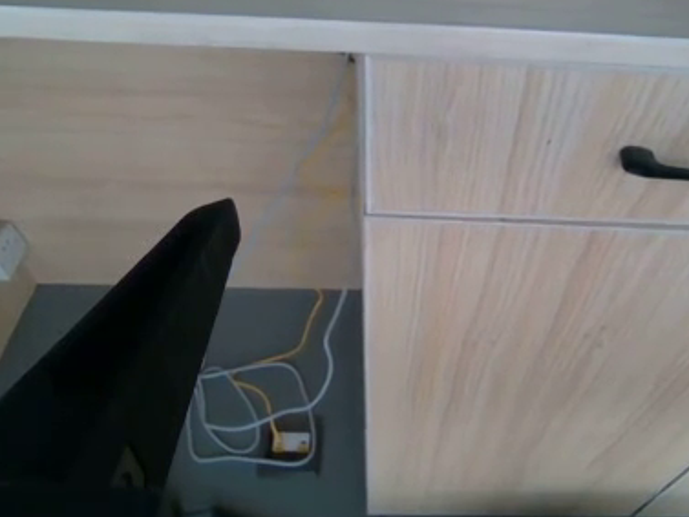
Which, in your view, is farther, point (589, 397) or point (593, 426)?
point (593, 426)

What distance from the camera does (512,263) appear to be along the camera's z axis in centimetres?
43.8

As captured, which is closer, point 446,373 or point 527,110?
point 527,110

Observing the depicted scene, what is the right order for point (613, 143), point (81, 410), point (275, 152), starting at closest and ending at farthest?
point (81, 410) → point (613, 143) → point (275, 152)

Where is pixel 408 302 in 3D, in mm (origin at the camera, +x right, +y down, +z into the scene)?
(52, 35, 485)

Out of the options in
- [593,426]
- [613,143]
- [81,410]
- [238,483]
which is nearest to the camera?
[81,410]

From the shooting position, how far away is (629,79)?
30.6 cm

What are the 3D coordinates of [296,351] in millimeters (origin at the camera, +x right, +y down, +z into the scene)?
(-86, 178, 1198)

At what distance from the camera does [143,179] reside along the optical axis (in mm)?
1069

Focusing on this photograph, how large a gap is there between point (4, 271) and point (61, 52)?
46.4cm

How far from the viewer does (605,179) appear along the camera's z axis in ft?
1.198

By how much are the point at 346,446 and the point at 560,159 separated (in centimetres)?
84.5

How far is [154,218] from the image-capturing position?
3.754 ft

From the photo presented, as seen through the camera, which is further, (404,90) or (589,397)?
(589,397)

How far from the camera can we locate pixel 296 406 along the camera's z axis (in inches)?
44.74

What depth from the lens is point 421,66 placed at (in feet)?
1.014

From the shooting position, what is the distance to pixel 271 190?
3.477 ft

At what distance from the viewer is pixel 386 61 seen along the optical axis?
0.309 m

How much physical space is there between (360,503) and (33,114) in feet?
2.624

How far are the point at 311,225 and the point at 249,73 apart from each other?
32.3 cm

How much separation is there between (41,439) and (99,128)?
997 mm

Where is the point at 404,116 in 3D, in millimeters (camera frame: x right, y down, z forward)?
(34, -79, 335)
